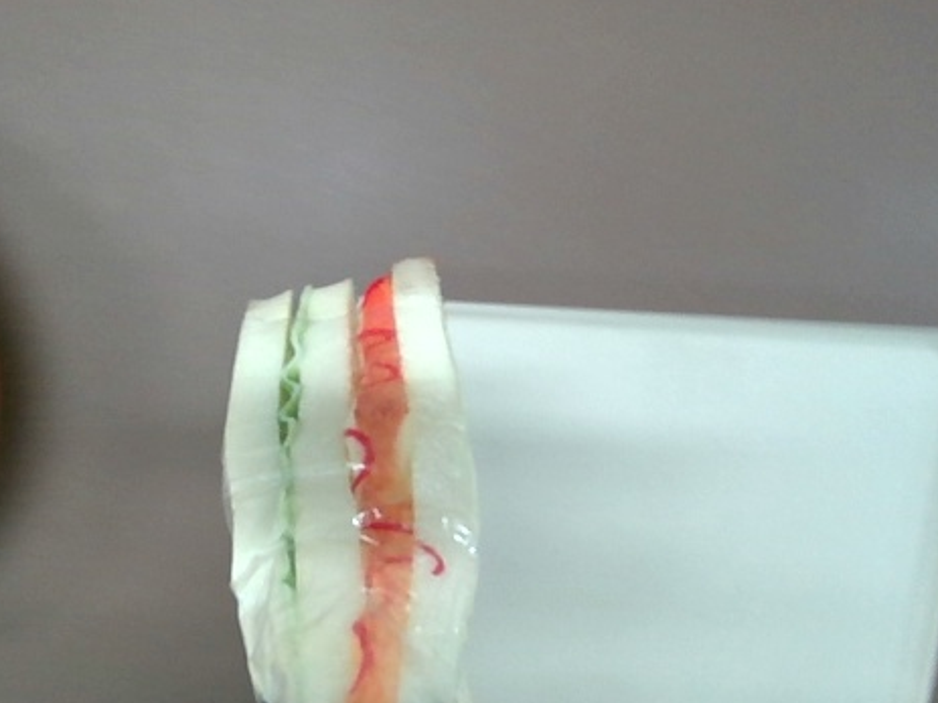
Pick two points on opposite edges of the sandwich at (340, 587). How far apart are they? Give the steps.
Physical size ≈ 4.1 cm
Endpoints: (234, 595), (477, 579)
Size in the image = sqrt((477 - 234)^2 + (595 - 579)^2) = 244 px
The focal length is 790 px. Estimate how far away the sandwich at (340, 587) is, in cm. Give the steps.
Distance from the camera = focal length * physical size / size in the image = 790 * 4.1 / 244 = 13.3 cm
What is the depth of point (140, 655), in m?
0.44
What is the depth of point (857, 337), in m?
0.43
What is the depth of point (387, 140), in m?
0.40
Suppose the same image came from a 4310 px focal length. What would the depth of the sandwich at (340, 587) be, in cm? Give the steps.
Distance from the camera = focal length * physical size / size in the image = 4310 * 4.1 / 244 = 72.4 cm
